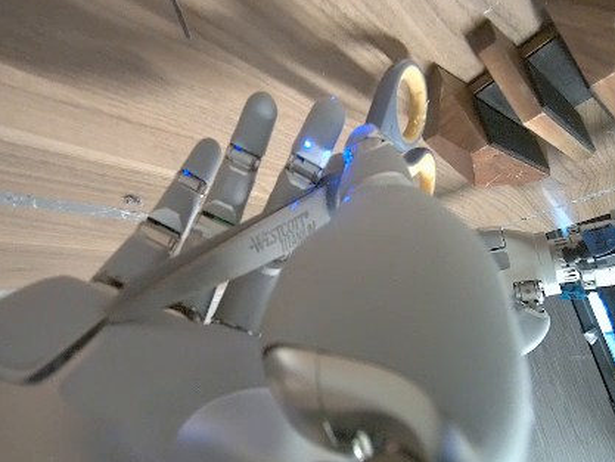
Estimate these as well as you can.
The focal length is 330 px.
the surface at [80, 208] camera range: 26.0 centimeters
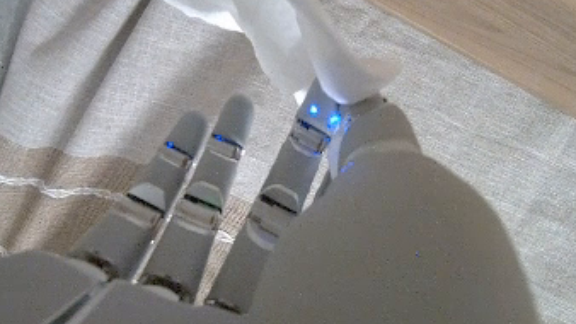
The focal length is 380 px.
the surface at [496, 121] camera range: 46.0 centimeters
